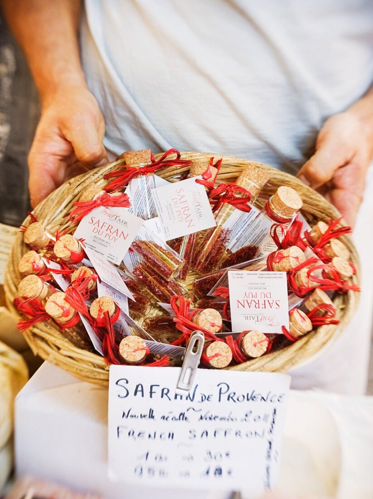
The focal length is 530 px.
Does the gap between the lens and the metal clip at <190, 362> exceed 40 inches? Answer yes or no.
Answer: No
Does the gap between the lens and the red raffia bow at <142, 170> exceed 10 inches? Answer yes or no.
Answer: Yes
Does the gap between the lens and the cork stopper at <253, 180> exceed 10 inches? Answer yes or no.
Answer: Yes
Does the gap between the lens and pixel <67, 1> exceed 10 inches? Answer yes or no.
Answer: Yes
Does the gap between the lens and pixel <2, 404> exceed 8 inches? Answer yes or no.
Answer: Yes
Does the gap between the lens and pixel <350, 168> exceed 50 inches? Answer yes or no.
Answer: No
